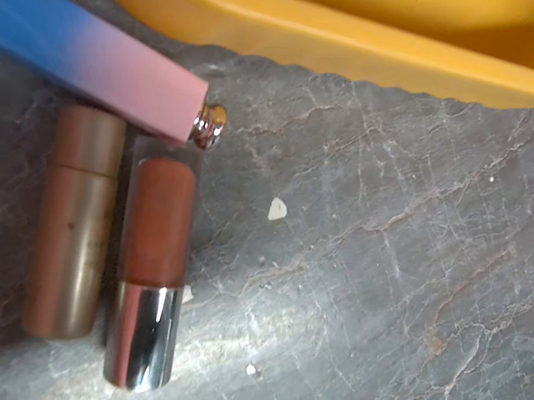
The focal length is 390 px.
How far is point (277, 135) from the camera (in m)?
0.155
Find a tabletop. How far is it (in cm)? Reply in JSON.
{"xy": [416, 275], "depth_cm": 19.4}
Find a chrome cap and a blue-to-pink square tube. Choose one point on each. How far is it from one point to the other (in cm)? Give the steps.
Chrome cap: at (146, 337), depth: about 12.4 cm
Blue-to-pink square tube: at (71, 44), depth: about 10.7 cm
Gap in the image plane: about 8.2 cm
Depth gap = 12.4 - 10.7 = 1.7 cm
Straight-line distance = sqrt(gap in the image plane^2 + depth gap^2) = sqrt(8.2^2 + 1.7^2) = 8.4 cm
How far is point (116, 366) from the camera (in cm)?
12.4
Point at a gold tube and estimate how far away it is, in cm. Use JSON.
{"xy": [74, 225], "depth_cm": 11.4}
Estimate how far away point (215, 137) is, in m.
0.132
